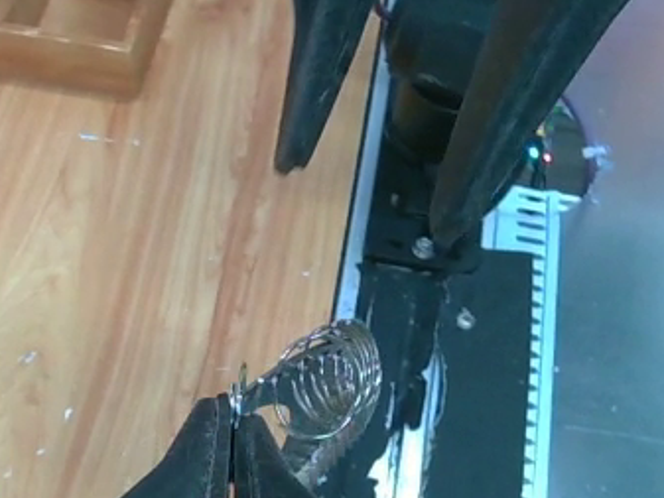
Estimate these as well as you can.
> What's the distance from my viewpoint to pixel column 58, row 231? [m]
0.473 m
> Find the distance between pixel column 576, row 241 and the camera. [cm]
51.2 cm
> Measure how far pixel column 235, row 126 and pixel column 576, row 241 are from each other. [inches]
9.2 in
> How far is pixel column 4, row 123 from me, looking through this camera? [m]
0.509 m
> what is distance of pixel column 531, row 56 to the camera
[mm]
121 mm
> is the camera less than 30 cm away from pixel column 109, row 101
no
